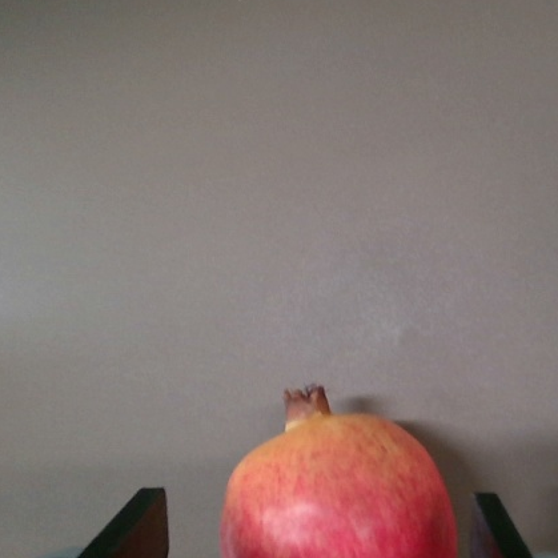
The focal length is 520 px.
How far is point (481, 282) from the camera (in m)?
0.204
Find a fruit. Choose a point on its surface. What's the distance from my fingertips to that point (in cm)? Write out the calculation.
Where the fingertips would meet: pixel (323, 502), depth ≈ 16.4 cm
Fruit: pixel (341, 532), depth ≈ 13.5 cm
Ahead = object depth - fingertip depth = 13.5 - 16.4 = -2.9 cm
Right of the fingertips ≈ 0.7 cm
Down from the fingertips ≈ -0.3 cm
Total distance = √(ahead² + right² + down²) = √((-2.9)² + 0.7² + (-0.3)²) = 3.0 cm
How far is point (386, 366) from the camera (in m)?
0.212
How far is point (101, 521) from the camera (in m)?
0.244
